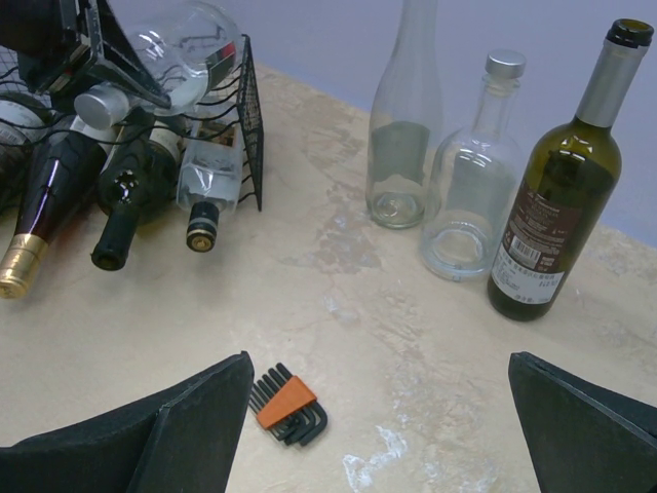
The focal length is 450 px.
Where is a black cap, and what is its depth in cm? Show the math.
Location: (628, 33)
Endpoints: (610, 29), (651, 37)
Apparent span = √((651 − 610)² + (37 − 29)²) = 42 px
Physical span ≈ 2.6 cm
Depth = focal length × physical span / apparent span = 450 × 2.6 / 42 = 27.9 cm
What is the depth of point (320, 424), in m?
0.376
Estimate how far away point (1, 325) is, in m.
0.432
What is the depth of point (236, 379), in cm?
12.8
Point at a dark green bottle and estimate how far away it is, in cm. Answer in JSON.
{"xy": [139, 175], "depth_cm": 49.3}
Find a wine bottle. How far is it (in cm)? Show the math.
Location: (574, 161)
Endpoints: (533, 149), (613, 187)
Apparent span = √((613 − 533)² + (187 − 149)²) = 89 px
Physical span ≈ 7.0 cm
Depth = focal length × physical span / apparent span = 450 × 7.0 / 89 = 35.4 cm
